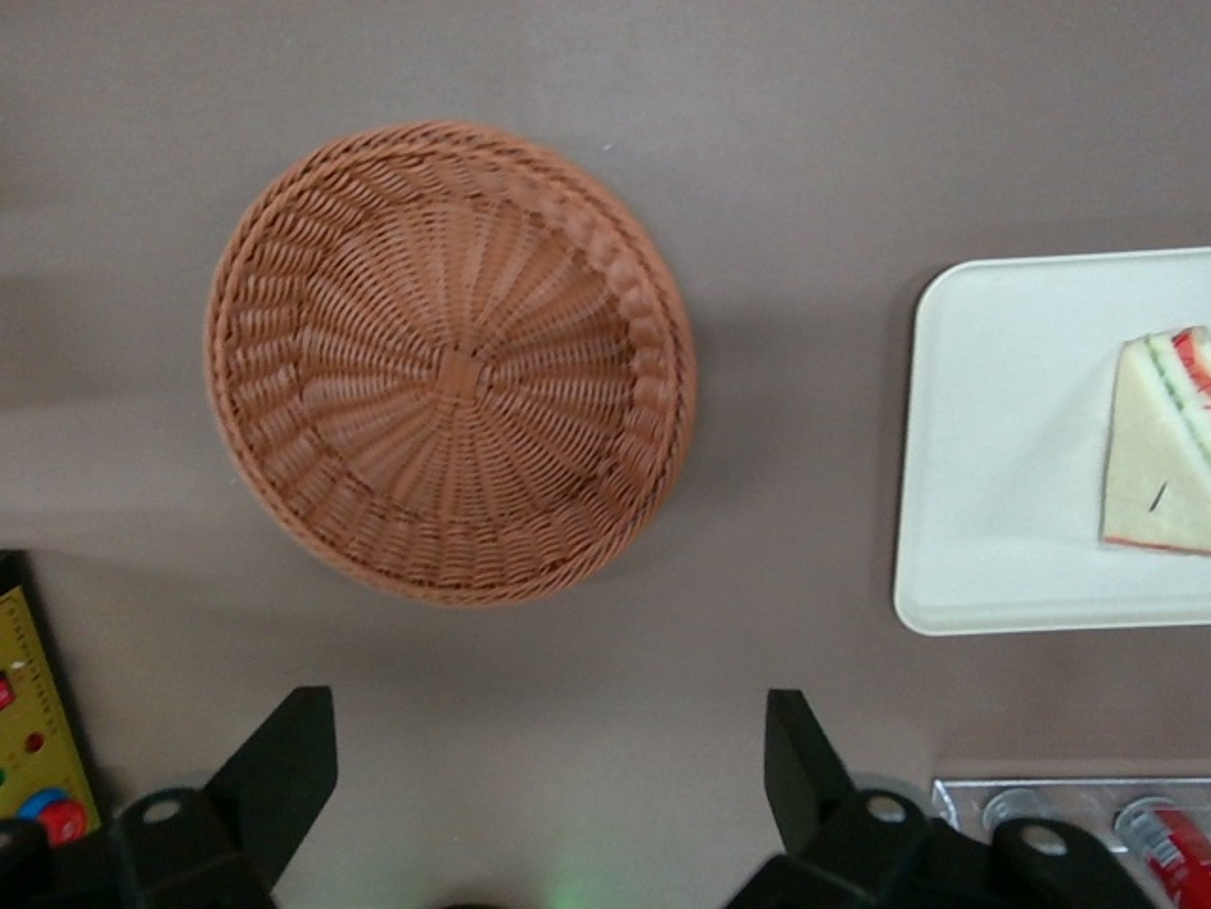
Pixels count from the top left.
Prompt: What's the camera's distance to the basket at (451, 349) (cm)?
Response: about 47.5 centimetres

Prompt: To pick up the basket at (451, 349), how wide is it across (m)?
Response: about 0.289 metres

